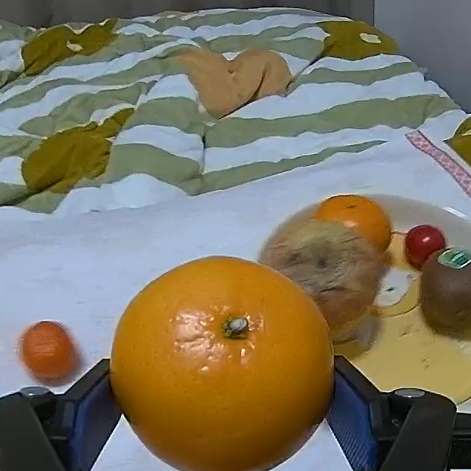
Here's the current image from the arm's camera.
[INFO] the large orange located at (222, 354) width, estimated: 5.3 centimeters.
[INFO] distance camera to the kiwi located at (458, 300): 33.2 centimeters.
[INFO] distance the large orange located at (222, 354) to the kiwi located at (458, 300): 26.0 centimeters.
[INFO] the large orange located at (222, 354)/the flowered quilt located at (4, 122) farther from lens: The flowered quilt.
